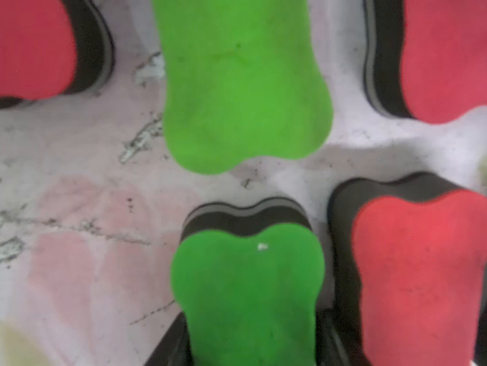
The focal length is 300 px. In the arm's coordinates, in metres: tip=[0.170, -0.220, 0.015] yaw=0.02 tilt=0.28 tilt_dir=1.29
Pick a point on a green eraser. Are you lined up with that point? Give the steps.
Green eraser: pixel (247, 282)
Going straight down, the gripper lands at: (256, 327)
Error right in the image ≈ -0.003 m
Error up in the image ≈ 0.025 m
Image right, in the arm's axes = (cos(yaw), sin(yaw)) = (cos(0.02), sin(0.02)) = (1.000, 0.020)
Image up, in the arm's axes = (-sin(yaw), cos(yaw)) = (-0.020, 1.000)
Move = error right × image right + error up × image up = -0.003 × (1.000, 0.020) + 0.025 × (-0.020, 1.000) = (-0.004, 0.025) m
Goal = tip + move = (0.170, -0.220) + (-0.004, 0.025) = (0.166, -0.195) m
Distance to move = √((-0.004)² + 0.025²) = 0.025 m
Lined up (within 0.02 m)? 0.025 ≥ 0.02, so no
